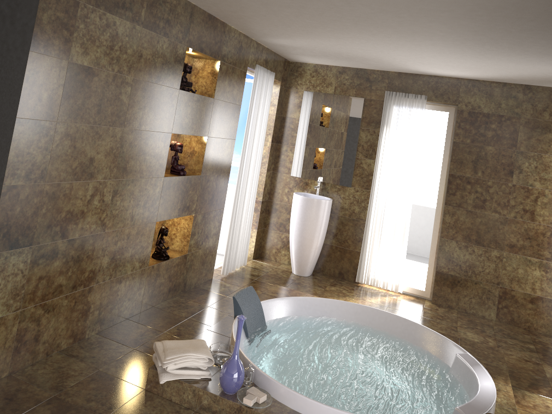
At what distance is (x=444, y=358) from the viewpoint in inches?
153

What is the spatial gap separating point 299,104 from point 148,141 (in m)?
2.74

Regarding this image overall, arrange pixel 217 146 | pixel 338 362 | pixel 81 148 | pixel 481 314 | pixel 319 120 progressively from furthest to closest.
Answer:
pixel 319 120 → pixel 481 314 → pixel 217 146 → pixel 338 362 → pixel 81 148

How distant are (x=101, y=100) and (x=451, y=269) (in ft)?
13.4

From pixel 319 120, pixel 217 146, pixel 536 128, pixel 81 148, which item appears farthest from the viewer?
pixel 319 120

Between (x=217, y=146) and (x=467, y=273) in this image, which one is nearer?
(x=217, y=146)

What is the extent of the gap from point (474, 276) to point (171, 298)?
10.4 feet

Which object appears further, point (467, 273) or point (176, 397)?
point (467, 273)

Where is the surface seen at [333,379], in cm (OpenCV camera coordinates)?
(36, 106, 331)

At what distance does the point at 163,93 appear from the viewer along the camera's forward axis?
3.53 meters

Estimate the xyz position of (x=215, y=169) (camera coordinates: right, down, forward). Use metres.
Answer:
(-0.59, -0.36, 4.60)

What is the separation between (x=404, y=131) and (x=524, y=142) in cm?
123

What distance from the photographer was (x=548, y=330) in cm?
512

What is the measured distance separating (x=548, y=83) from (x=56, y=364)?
16.0ft

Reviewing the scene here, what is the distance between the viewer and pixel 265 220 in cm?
613

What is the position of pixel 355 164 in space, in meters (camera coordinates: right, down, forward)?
(0.95, -0.51, 5.65)

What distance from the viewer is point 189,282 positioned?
463 cm

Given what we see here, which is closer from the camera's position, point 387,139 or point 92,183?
point 92,183

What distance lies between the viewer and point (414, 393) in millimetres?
3323

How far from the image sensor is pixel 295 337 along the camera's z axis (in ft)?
12.5

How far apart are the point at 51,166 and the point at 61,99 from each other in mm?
395

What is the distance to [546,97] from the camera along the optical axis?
4851 mm

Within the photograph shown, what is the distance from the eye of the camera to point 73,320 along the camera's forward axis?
3283 millimetres
